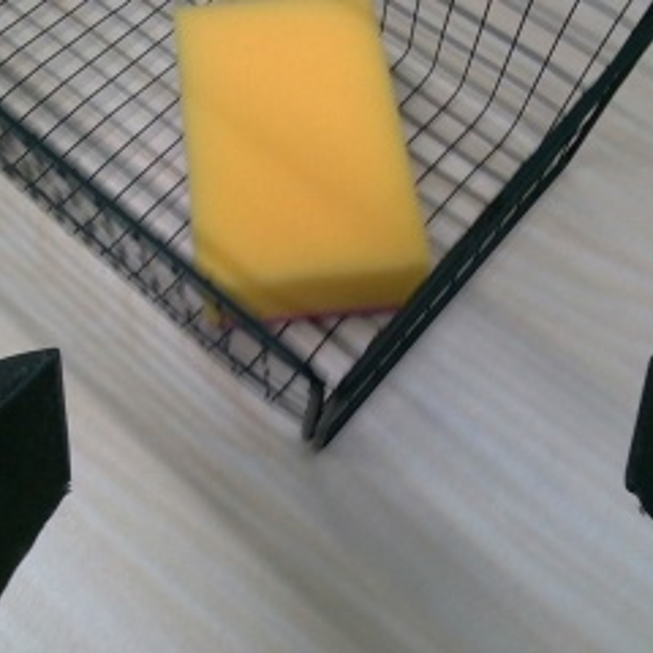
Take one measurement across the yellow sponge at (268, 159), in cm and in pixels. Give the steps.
Real span ≈ 6.8 cm
Opposite edges: (189, 166), (403, 148)
Span in pixels = √((403 - 189)² + (166 - 148)²) = 215 px
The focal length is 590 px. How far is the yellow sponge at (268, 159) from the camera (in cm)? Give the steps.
Distance = focal length · real span / span in pixels = 590 · 6.8 / 215 = 18.7 cm
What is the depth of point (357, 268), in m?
0.176
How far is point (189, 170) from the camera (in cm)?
18.7
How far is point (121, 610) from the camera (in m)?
0.167
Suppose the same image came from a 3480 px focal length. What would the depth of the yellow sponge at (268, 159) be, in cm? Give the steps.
Distance = focal length · real span / span in pixels = 3480 · 6.8 / 215 = 110.1 cm
